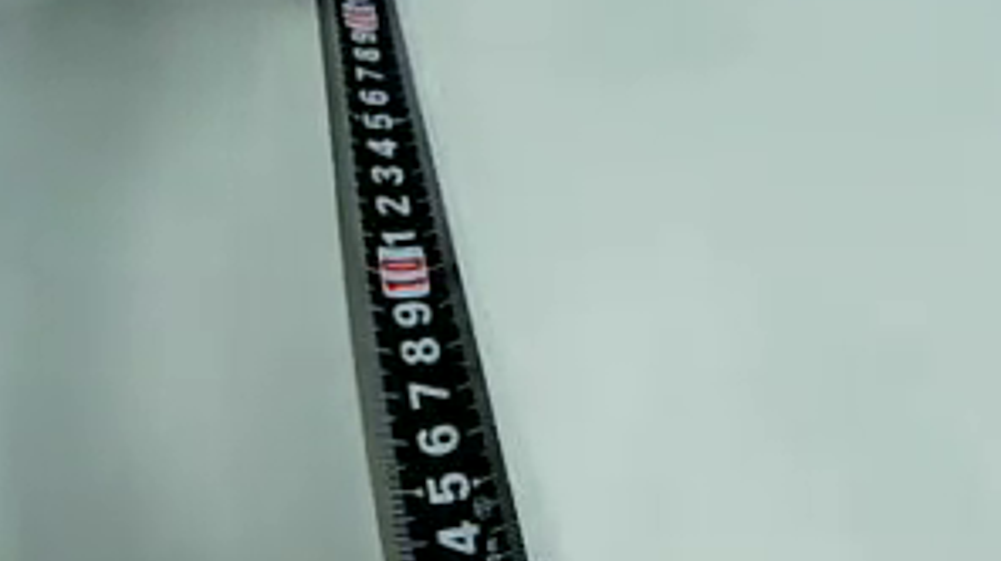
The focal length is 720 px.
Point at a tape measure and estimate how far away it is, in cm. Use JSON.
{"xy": [448, 515], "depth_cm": 13.2}
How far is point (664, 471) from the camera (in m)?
0.146
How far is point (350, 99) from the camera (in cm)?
18.6
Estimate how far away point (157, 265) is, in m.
0.174
